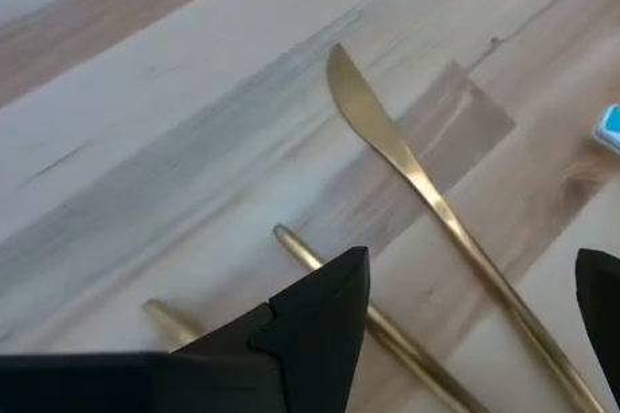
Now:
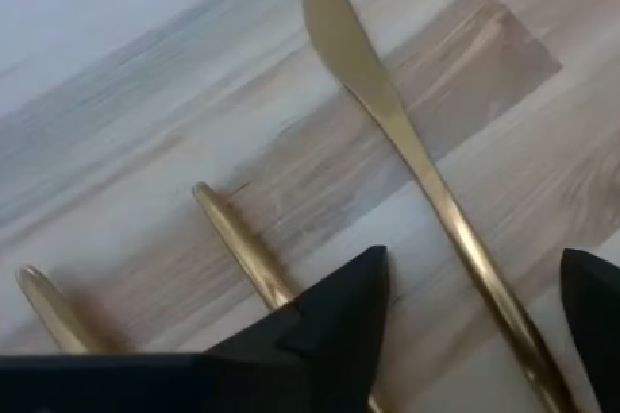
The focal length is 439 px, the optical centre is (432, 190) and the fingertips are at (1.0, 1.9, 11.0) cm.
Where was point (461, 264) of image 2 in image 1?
[467, 263]
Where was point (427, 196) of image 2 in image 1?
[440, 219]
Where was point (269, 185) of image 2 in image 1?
[326, 221]
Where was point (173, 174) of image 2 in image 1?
[251, 217]
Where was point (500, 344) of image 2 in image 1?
[498, 314]
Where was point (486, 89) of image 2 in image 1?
[469, 142]
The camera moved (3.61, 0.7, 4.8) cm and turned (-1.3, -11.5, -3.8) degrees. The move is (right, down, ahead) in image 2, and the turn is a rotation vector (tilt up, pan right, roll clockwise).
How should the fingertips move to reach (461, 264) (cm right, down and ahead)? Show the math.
Match in image 1: (467, 263)
Lens distortion: small
With the camera's turn undone = (467, 263) rotated by (1.3, 11.5, 3.8) degrees = (553, 260)
Parallax in x = 553 - 461 = 92 px
Pixels from centre = 553 - 432 = 121 px
Depth = (focal length * move right - pixels from centre * move ahead) / parallax = (439 * 3.61 - 121 * 4.8) / 92 = (1584.79 - 580.8) / 92 = 1003.99 / 92 = 10.9 cm
Right of the camera = (x - centre x) * depth / focal length = (461 - 432) * 10.9 / 439 = 0.7 cm
Down from the camera = (y - centre y) * depth / focal length = (264 - 190) * 10.9 / 439 = 1.8 cm
Offset = (right, down, depth) - fingertips = (0.7, 1.8, 10.9) - (1.0, 1.9, 11.0) = (-0.3, -0.1, -0.1) cm
Would closing now pinch that exact spot? yes
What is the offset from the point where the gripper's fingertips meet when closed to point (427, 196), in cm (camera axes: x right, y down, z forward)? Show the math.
Match in image 1: (440, 219)
Lens distortion: small
With the camera's turn undone = (440, 219) rotated by (1.3, 11.5, 3.8) degrees = (528, 213)
Parallax in x = 528 - 427 = 101 px
Pixels from centre = 528 - 432 = 96 px
Depth = (focal length * move right - pixels from centre * move ahead) / parallax = (439 * 3.61 - 96 * 4.8) / 101 = (1584.79 - 460.8) / 101 = 1123.99 / 101 = 11.1 cm
Right of the camera = (x - centre x) * depth / focal length = (427 - 432) * 11.1 / 439 = -0.1 cm
Down from the camera = (y - centre y) * depth / focal length = (196 - 190) * 11.1 / 439 = 0.2 cm
Offset = (right, down, depth) - fingertips = (-0.1, 0.2, 11.1) - (1.0, 1.9, 11.0) = (-1.1, -1.7, 0.1) cm
Would closing now pinch that exact spot? maybe
